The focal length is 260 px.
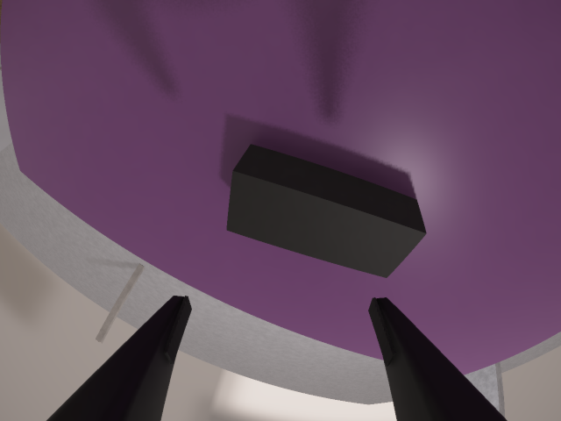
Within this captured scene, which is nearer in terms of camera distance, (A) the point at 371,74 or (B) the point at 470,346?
(A) the point at 371,74

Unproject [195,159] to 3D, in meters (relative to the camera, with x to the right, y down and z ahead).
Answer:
(-0.061, -0.037, 0.174)

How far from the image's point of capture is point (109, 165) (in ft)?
0.646

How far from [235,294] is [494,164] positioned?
0.943 ft

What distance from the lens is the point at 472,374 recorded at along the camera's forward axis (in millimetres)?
1278

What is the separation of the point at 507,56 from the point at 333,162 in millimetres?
126

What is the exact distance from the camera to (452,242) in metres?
0.172

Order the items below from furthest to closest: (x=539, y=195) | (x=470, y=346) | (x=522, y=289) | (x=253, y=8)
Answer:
(x=470, y=346) > (x=522, y=289) > (x=539, y=195) > (x=253, y=8)

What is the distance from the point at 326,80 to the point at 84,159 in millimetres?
232

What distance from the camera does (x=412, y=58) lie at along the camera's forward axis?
102 millimetres

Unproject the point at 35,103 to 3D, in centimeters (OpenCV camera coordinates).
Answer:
(-25.5, -11.2, 16.2)

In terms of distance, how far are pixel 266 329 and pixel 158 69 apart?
7.078 ft

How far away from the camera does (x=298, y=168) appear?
0.486 ft

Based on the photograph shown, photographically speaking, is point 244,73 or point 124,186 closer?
point 244,73

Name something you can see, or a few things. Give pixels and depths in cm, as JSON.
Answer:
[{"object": "block", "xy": [322, 212], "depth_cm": 14.0}]

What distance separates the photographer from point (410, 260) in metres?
0.195

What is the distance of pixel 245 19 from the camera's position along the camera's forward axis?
0.349 feet

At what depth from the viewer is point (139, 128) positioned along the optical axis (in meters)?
0.165
